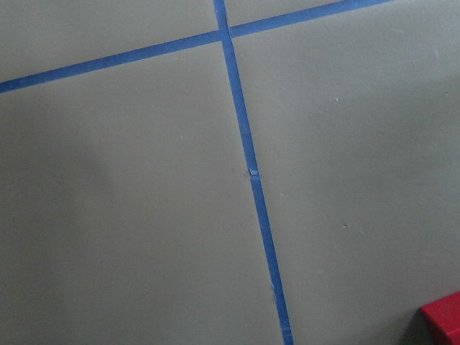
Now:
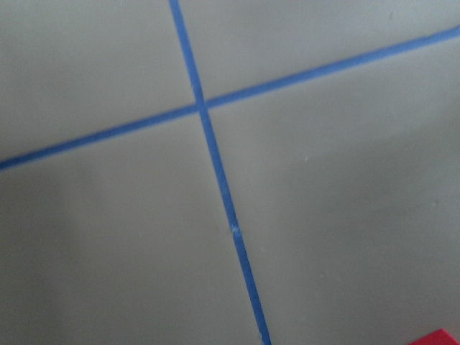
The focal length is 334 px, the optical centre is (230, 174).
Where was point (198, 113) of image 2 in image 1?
[220, 41]
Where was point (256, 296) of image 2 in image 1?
[270, 245]
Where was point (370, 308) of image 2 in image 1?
[390, 263]
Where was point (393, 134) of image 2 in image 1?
[433, 77]
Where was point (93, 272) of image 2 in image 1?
[97, 210]
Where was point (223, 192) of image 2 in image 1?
[243, 131]
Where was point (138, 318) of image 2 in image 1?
[143, 262]
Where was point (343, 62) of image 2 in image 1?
out of view
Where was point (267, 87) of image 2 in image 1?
[300, 15]
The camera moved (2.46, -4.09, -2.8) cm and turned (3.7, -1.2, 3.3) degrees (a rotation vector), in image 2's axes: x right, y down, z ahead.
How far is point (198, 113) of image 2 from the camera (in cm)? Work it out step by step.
Match in image 1: (220, 41)
Lens distortion: small
Corrected for the turn = (220, 41) rotated by (-3.7, 1.2, -3.3) degrees = (220, 66)
Shift in y = 66 − 113 = -47 px
Pixels from centre = 66 − 174 = -108 px
Depth = (focal length × move down − pixels from centre × move ahead) ÷ shift = (334 × (-4.09) − (-108) × (-2.8)) ÷ (-47) = (-1366.06 − 302.4) ÷ (-47) = -1668.46 ÷ (-47) = 35.5 cm
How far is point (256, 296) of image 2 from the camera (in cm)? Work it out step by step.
Match in image 1: (270, 245)
Lens distortion: small
Corrected for the turn = (270, 245) rotated by (-3.7, 1.2, -3.3) degrees = (283, 265)
Shift in y = 265 − 296 = -31 px
Pixels from centre = 265 − 174 = 91 px
Depth = (focal length × move down − pixels from centre × move ahead) ÷ shift = (334 × (-4.09) − 91 × (-2.8)) ÷ (-31) = (-1366.06 − (-254.8)) ÷ (-31) = -1111.26 ÷ (-31) = 35.8 cm
